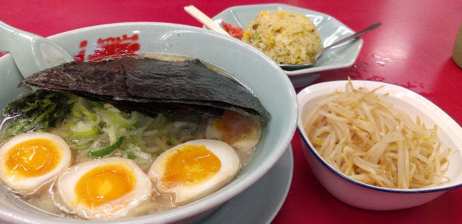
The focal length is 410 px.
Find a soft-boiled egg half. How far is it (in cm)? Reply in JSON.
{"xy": [194, 170], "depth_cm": 27.9}
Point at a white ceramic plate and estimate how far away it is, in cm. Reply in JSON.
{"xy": [325, 32], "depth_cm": 52.1}
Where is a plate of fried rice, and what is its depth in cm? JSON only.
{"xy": [294, 37], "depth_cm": 45.9}
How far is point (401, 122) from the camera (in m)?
0.361
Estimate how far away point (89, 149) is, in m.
0.293
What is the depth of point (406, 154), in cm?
33.1
